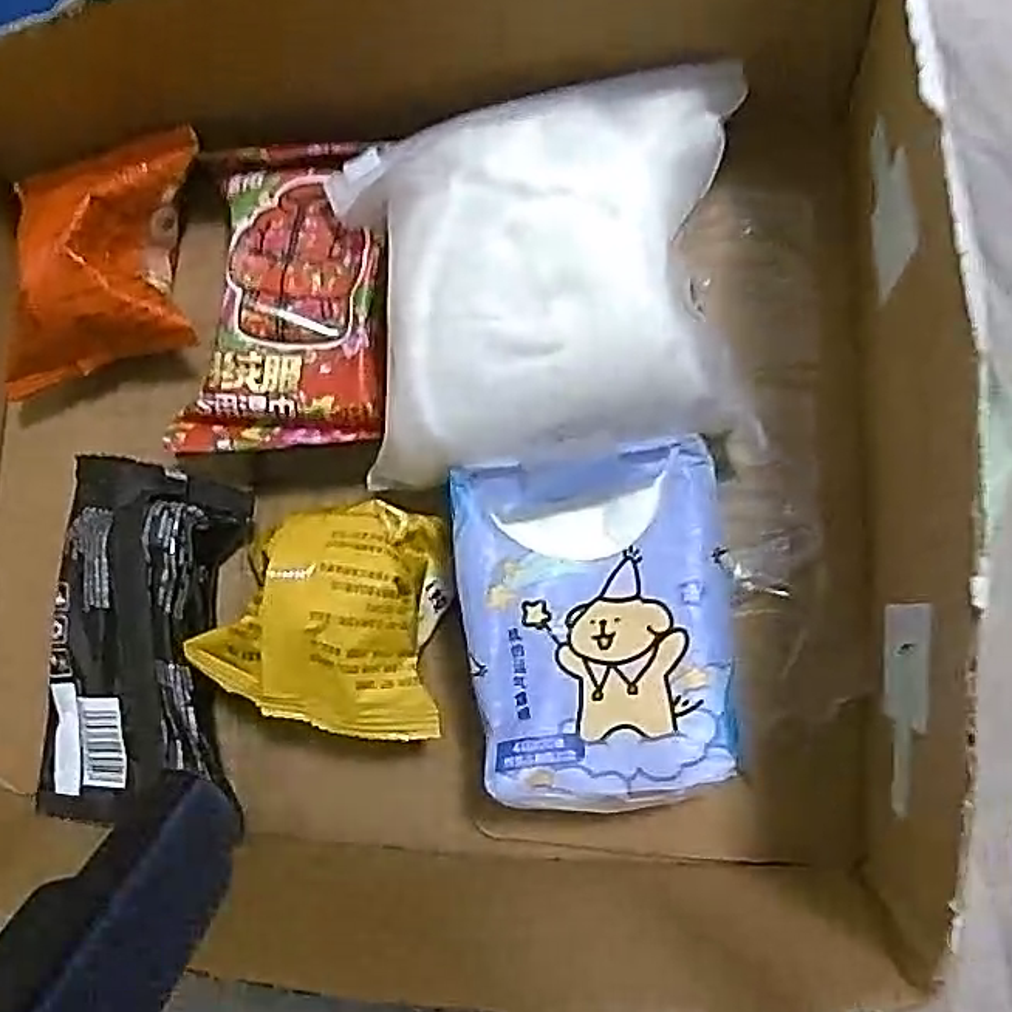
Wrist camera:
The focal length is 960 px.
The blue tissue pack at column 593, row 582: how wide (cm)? 7.0
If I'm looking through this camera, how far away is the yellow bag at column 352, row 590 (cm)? 24.6
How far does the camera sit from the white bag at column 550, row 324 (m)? 0.237
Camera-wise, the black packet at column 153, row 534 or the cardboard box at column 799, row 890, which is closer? cardboard box
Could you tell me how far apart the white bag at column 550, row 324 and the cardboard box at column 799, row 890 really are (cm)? 16.4
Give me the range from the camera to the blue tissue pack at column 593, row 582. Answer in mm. 253
